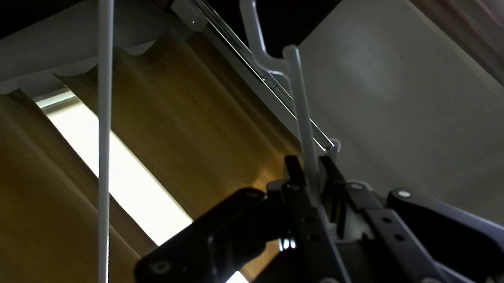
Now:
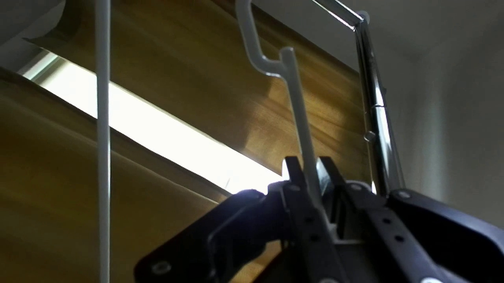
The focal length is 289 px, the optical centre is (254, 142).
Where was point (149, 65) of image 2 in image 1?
[152, 127]
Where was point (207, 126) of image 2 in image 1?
[183, 197]
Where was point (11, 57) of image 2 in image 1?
[34, 85]
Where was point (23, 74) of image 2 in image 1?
[37, 101]
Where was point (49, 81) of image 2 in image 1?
[56, 114]
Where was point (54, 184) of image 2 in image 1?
[8, 210]
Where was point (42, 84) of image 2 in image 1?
[49, 115]
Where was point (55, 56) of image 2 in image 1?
[72, 95]
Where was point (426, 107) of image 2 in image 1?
hidden
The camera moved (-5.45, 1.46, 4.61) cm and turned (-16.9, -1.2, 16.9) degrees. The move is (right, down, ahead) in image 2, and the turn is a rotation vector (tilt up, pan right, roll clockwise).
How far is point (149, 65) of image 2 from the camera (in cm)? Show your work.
In image 1: (152, 127)
Lens distortion: small
With the camera's turn undone = (152, 127) rotated by (16.9, 1.2, -16.9) degrees = (142, 71)
Disparity in x = 142 - 149 = -7 px, too small to triangulate
Estimated depth ~ 126.2 cm
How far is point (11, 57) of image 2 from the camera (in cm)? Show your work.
In image 1: (34, 85)
Lens distortion: small
With the camera's turn undone = (34, 85) rotated by (16.9, 1.2, -16.9) degrees = (8, 65)
Disparity in y = 65 - 57 = 8 px, too small to triangulate
Estimated depth ~ 113.1 cm
